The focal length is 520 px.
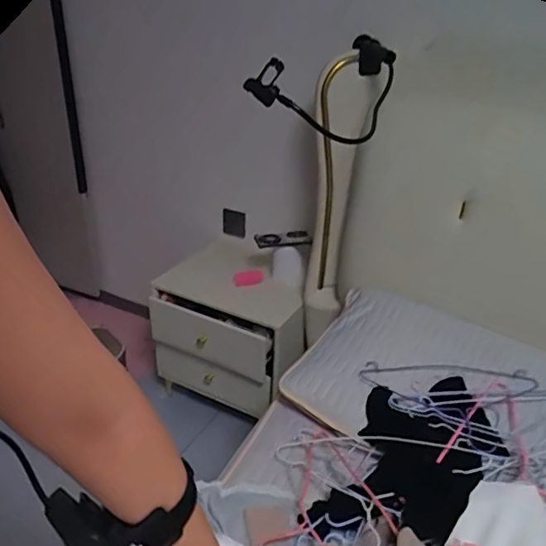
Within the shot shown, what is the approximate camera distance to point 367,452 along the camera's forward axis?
990 mm

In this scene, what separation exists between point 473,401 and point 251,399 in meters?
0.671

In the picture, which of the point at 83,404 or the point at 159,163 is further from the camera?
the point at 159,163

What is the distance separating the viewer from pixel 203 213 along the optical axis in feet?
5.833

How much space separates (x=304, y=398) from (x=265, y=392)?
0.417 meters

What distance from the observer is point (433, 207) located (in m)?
1.143

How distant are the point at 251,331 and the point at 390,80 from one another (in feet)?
2.408

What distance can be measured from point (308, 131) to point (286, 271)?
40.7 cm

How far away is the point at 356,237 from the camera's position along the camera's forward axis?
4.354 ft

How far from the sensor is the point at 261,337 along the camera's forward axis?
1.409 meters

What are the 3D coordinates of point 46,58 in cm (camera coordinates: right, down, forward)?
(-71.3, -67.6, 165.3)

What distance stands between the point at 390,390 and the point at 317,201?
1.830 ft

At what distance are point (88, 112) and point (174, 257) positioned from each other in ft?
1.800

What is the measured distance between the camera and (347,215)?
131.7 centimetres

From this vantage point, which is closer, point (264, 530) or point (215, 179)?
point (264, 530)

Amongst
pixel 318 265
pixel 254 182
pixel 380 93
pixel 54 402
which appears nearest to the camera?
pixel 54 402

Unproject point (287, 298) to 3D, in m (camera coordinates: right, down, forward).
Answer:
(0.041, 0.072, 1.496)

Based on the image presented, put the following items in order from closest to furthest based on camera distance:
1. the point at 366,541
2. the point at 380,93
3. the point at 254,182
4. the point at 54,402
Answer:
the point at 54,402 → the point at 366,541 → the point at 380,93 → the point at 254,182

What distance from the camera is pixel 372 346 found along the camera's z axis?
113.7 cm

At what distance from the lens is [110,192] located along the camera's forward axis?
170.9 cm

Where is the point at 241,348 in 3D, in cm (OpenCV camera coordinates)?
(-8.5, 20.7, 143.6)

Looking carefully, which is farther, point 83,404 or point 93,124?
point 93,124

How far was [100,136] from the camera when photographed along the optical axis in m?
1.684
